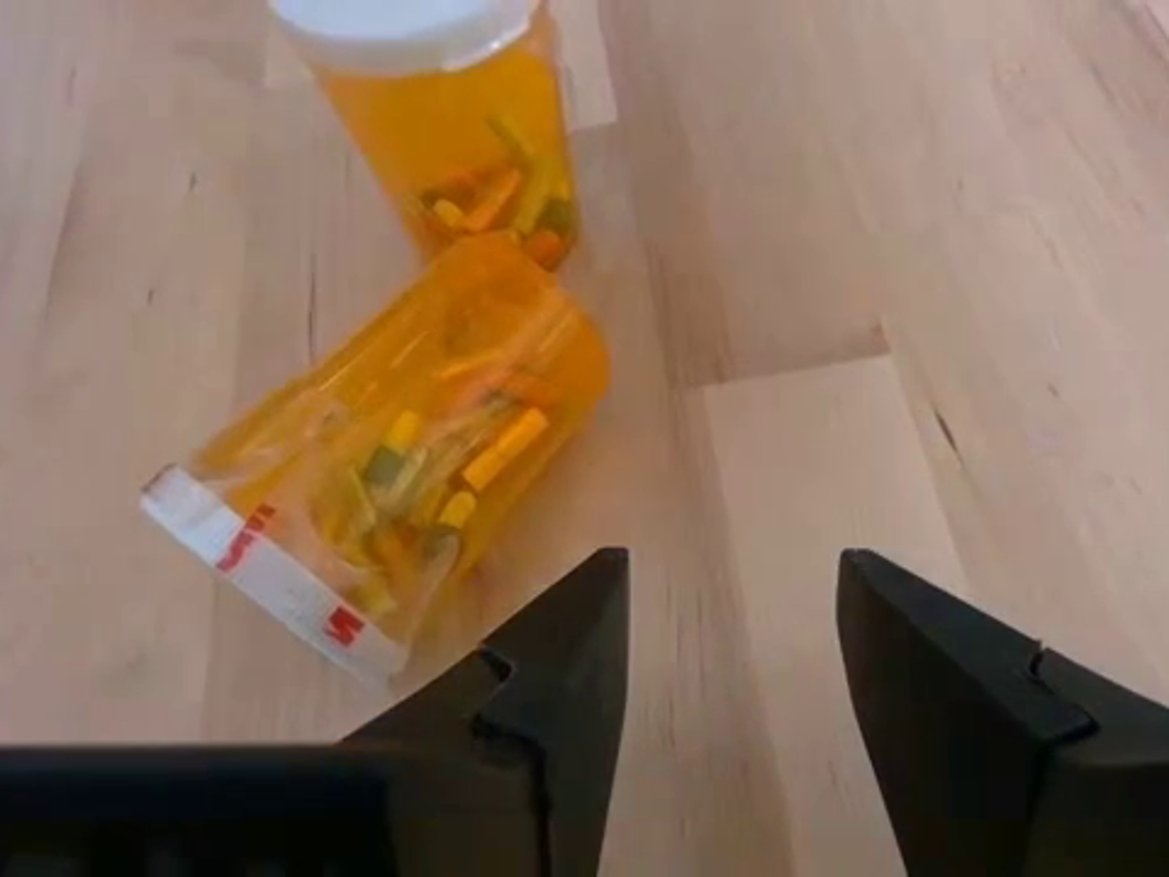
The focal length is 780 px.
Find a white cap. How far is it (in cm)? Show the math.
Pixel: (378, 37)
Opposite edges: (293, 37), (517, 37)
Size in the image = 517 - 293 = 224 px
Physical size ≈ 3.4 cm
Distance = focal length * physical size / size in the image = 780 * 3.4 / 224 = 11.8 cm
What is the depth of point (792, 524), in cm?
14.2
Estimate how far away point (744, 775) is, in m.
0.124
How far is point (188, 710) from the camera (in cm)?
13.2
